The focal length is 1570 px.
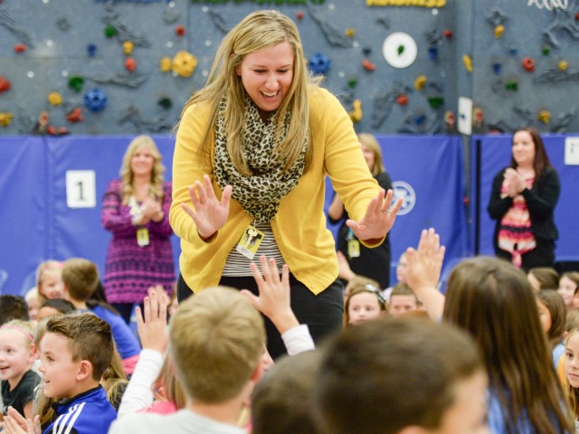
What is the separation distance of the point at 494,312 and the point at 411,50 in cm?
1114

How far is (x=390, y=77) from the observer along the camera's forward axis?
48.2ft

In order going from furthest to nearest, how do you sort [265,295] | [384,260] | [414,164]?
1. [414,164]
2. [384,260]
3. [265,295]

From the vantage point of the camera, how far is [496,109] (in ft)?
46.4

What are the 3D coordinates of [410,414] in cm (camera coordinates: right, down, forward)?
(18, 29, 230)

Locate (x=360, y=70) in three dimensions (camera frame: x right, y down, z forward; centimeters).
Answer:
(66, -137, 1465)

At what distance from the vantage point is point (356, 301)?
807cm

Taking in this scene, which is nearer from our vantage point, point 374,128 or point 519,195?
point 519,195

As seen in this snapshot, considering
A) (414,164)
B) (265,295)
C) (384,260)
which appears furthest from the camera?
(414,164)

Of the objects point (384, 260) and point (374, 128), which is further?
point (374, 128)

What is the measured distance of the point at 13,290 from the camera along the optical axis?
513 inches

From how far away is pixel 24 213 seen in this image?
1305 cm

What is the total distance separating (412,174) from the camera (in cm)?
1387

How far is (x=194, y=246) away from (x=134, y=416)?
1.63 metres

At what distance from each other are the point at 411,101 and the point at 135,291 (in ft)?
17.5

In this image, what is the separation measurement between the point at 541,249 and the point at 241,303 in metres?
7.30

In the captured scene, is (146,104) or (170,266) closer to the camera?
(170,266)

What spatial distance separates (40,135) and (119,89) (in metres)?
0.83

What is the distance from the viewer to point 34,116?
14131 mm

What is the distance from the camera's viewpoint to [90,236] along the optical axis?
13.1 m

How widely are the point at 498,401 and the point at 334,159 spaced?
1500mm

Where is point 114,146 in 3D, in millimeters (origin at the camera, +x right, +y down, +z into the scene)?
(-1464, -594, 13149)

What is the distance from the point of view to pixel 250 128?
4.85 meters
